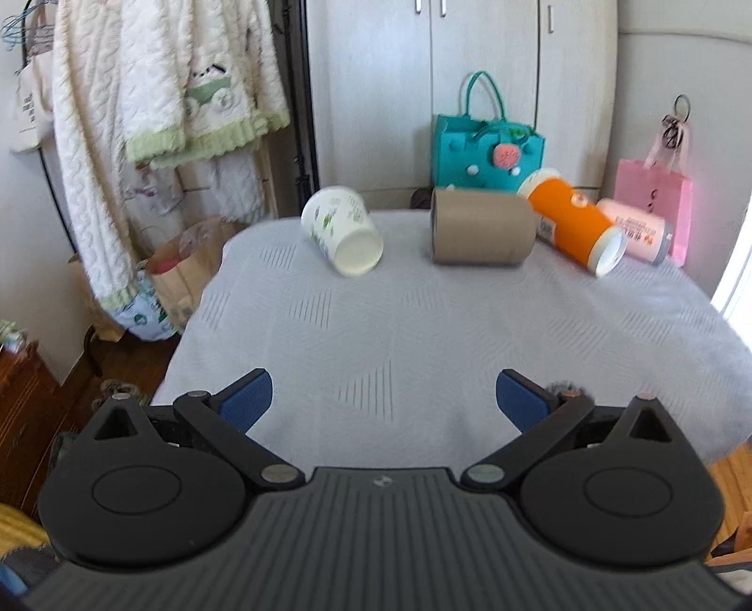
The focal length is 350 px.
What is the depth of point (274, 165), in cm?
113.5
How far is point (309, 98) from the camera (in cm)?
84.2
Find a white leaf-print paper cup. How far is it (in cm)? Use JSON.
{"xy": [335, 219], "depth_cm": 33.7}
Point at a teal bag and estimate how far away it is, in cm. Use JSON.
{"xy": [497, 153], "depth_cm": 80.5}
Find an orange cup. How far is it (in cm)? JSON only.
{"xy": [570, 223], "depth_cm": 34.9}
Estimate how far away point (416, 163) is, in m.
1.019
